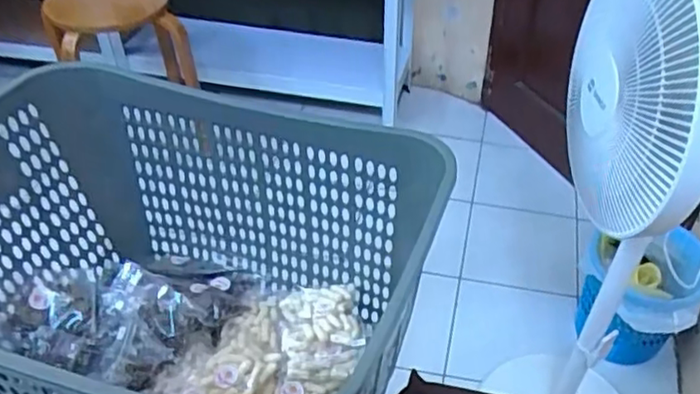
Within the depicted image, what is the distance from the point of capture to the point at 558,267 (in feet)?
5.708

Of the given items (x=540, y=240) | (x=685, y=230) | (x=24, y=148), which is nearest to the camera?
(x=24, y=148)

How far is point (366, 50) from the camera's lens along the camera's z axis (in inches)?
92.98

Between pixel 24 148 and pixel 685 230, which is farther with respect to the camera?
pixel 685 230

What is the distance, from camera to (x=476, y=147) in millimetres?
2212

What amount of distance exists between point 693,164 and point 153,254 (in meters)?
0.788

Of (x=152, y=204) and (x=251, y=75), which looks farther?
(x=251, y=75)

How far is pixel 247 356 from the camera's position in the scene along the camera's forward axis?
2.809 ft

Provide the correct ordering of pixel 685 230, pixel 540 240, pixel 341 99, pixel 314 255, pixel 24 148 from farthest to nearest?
1. pixel 341 99
2. pixel 540 240
3. pixel 685 230
4. pixel 314 255
5. pixel 24 148

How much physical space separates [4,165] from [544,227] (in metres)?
1.432

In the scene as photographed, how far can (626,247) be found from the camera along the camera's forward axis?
941mm

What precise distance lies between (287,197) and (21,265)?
1.157ft

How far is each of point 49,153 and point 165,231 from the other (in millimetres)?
199

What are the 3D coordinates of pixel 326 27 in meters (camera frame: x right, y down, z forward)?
(-0.070, -0.565, 2.291)

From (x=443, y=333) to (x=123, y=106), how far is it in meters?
1.017

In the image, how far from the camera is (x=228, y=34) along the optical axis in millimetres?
2644

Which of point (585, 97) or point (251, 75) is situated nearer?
point (585, 97)

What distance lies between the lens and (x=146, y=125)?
0.930 m

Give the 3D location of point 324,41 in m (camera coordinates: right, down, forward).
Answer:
(-0.081, -0.551, 2.436)

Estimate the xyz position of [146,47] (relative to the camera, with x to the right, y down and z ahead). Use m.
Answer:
(-0.618, -0.451, 2.142)

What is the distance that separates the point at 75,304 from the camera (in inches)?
34.99

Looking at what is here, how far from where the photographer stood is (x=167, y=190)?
3.222 feet

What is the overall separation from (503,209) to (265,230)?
3.818 ft
